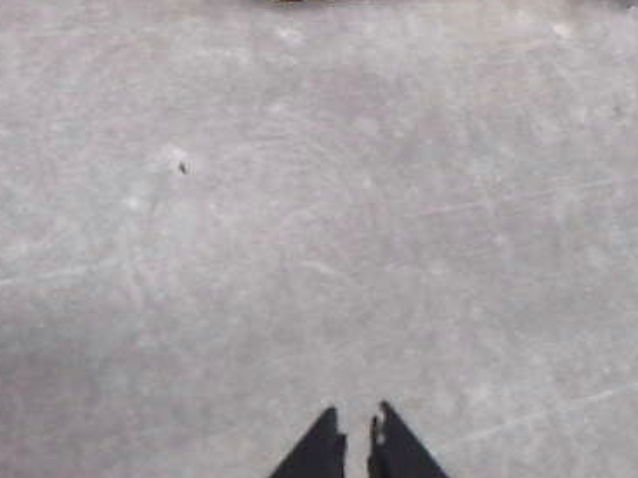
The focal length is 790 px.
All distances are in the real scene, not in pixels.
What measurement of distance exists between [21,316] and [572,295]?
7.66 inches

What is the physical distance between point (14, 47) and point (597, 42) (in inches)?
9.47

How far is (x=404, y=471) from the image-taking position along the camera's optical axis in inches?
4.02

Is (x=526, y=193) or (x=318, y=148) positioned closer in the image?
(x=318, y=148)

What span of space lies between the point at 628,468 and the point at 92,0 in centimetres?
25.0

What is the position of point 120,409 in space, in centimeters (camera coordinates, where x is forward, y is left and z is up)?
(23.3, 5.8, -5.0)

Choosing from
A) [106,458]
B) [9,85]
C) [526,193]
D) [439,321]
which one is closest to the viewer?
[106,458]

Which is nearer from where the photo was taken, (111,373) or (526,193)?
(111,373)

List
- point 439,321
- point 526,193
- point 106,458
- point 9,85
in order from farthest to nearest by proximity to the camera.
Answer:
point 526,193
point 439,321
point 9,85
point 106,458

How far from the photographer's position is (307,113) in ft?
0.94

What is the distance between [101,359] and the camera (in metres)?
0.24

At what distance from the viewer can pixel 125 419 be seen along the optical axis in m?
0.23

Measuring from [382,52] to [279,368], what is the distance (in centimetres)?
13.3

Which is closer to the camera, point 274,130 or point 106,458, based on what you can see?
point 106,458

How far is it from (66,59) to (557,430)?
210 millimetres

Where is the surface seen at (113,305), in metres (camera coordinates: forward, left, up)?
(0.243, 0.062, -0.020)

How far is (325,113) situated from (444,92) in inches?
2.10

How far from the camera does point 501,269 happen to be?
0.29 meters

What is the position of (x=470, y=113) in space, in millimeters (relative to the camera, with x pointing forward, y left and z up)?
(312, -61, 50)

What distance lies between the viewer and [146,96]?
0.27 m

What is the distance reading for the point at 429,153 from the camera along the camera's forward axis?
0.982 feet

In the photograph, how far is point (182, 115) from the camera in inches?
10.70

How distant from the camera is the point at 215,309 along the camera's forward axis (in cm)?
25.2
